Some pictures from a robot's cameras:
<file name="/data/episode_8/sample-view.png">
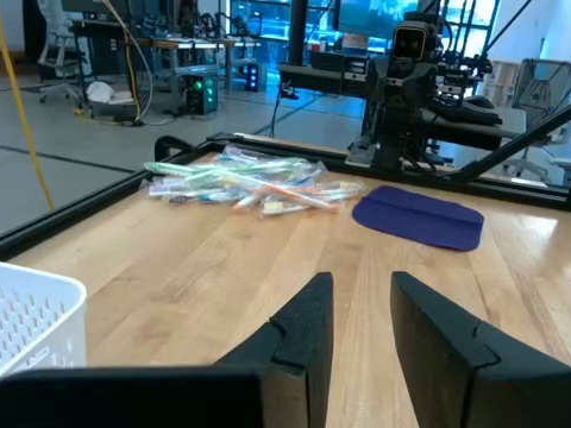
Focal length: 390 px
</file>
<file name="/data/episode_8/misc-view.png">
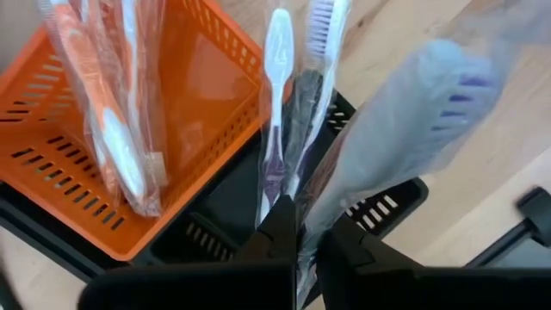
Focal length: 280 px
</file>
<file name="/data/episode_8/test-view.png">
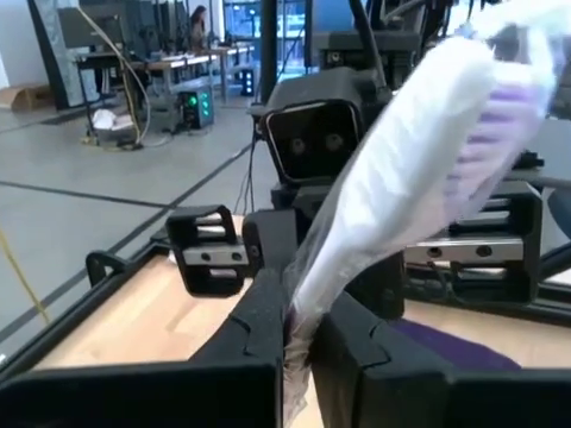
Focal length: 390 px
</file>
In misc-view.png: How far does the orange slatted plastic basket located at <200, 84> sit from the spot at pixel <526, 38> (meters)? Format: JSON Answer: {"estimate_m": 0.25}
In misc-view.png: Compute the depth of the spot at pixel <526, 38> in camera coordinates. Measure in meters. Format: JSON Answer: {"estimate_m": 0.21}
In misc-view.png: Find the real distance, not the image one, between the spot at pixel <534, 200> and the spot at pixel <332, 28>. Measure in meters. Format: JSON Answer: {"estimate_m": 0.24}
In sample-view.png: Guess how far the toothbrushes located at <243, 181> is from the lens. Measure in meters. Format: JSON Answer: {"estimate_m": 0.61}
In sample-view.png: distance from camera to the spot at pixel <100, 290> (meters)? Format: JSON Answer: {"estimate_m": 0.38}
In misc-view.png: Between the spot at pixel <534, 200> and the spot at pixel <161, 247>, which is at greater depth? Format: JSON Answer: {"estimate": "spot at pixel <534, 200>"}
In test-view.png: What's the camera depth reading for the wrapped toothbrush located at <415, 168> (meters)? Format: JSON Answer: {"estimate_m": 0.07}
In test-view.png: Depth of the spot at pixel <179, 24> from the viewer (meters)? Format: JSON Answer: {"estimate_m": 4.72}
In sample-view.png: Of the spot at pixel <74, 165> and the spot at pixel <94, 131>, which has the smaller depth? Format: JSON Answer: {"estimate": "spot at pixel <74, 165>"}
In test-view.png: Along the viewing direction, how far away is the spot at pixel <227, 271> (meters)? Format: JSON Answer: {"estimate_m": 0.22}
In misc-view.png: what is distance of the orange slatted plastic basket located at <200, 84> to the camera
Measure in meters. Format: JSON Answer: {"estimate_m": 0.21}
